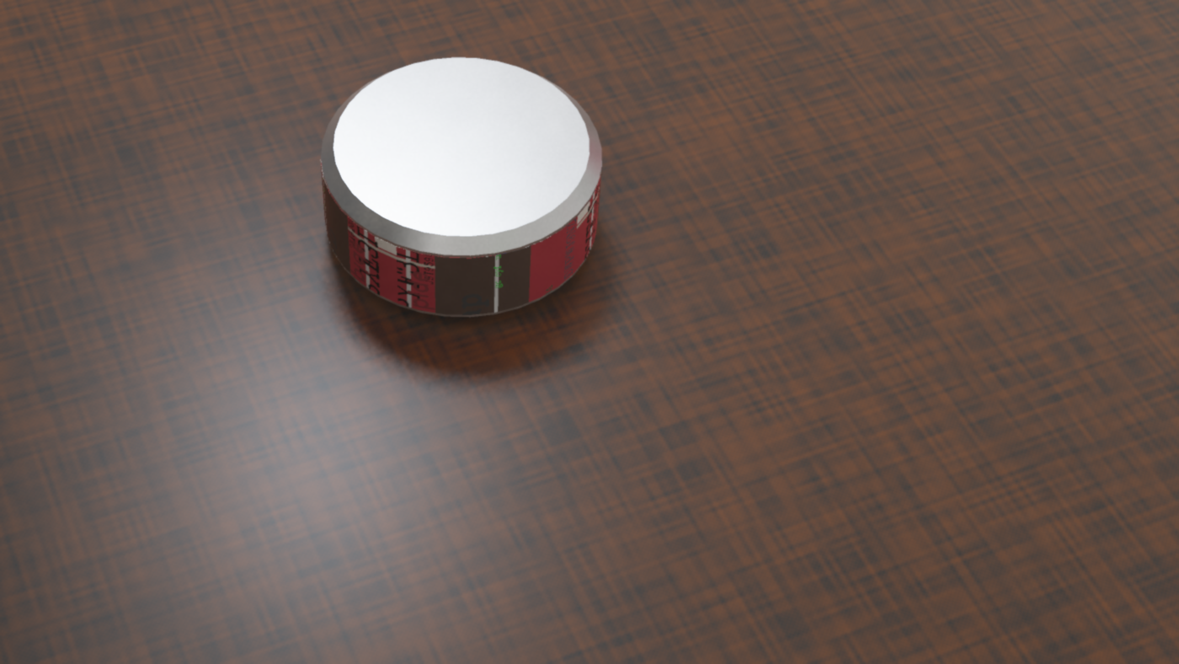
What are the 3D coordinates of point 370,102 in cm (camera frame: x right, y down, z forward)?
(-6.7, -7.0, 64.3)

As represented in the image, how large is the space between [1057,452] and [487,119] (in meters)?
0.197

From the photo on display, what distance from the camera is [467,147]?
2.073 feet

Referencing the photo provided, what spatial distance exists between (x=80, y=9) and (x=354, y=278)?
0.528 feet

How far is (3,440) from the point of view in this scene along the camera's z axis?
59.5 cm

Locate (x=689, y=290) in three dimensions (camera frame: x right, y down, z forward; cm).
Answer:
(3.1, -1.3, 64.5)

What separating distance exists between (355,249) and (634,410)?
9.6 cm

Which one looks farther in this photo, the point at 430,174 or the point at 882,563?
the point at 430,174

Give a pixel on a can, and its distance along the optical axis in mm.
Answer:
(461,186), 621 mm

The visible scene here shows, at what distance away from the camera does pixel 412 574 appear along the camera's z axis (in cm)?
57.2

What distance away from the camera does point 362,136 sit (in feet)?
2.076

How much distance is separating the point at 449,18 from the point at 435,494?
20.3cm

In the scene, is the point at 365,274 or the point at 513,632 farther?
the point at 365,274

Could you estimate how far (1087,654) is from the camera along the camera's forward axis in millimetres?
566

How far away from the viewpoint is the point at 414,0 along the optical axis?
72.8 cm

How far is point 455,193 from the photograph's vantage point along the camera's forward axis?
61.9 cm

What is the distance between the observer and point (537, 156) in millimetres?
631

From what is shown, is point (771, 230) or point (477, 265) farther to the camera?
point (771, 230)
